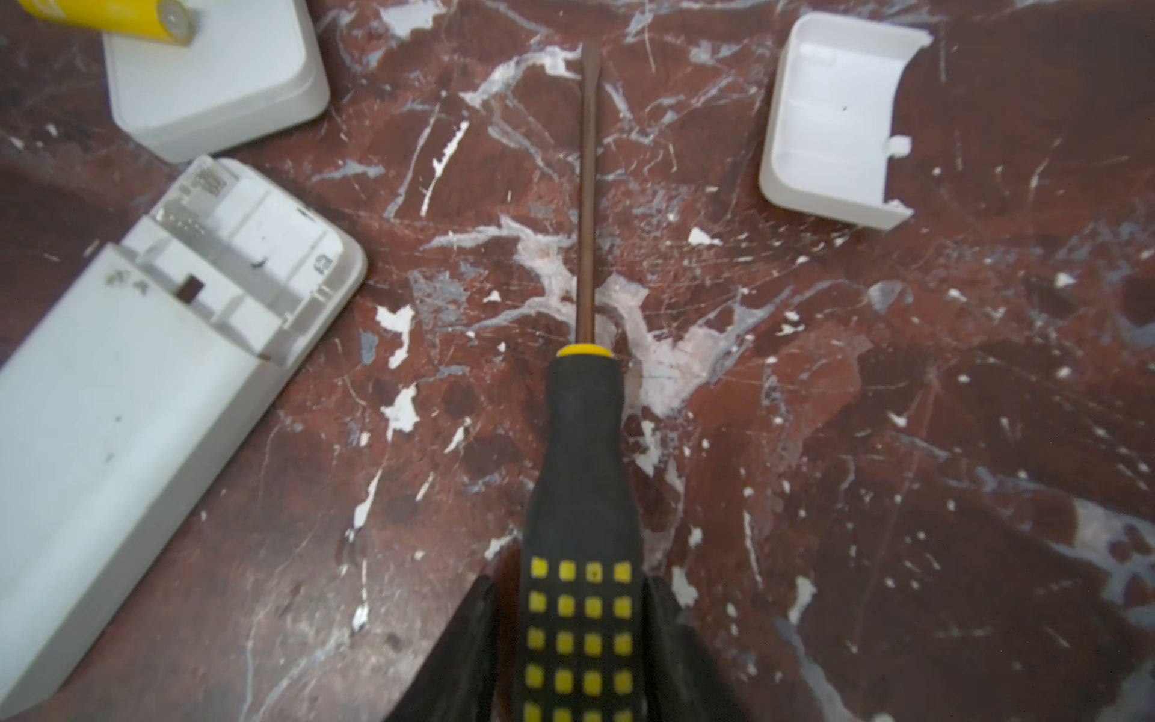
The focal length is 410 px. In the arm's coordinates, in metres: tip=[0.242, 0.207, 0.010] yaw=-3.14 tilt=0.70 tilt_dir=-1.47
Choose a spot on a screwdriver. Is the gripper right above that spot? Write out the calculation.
Screwdriver: at (581, 500)
Going straight down, the gripper lands at: (557, 596)
Gap right in the picture: about 0.006 m
Gap up in the picture: about 0.021 m
Picture right, in the arm's axes = (cos(yaw), sin(yaw)) = (cos(-3.14), sin(-3.14)) = (-1.000, -0.002)
Picture up, in the arm's axes = (-sin(yaw), cos(yaw)) = (0.002, -1.000)
Move = gap right * picture right + gap up * picture up = 0.006 * (-1.000, -0.002) + 0.021 * (0.002, -1.000) = (-0.006, -0.021) m
New position = tip + move = (0.242, 0.207) + (-0.006, -0.021) = (0.236, 0.186) m
Distance to move = sqrt((-0.006)^2 + (-0.021)^2) = 0.022 m
Lined up (within 0.02 m)? 0.022 >= 0.02, so no
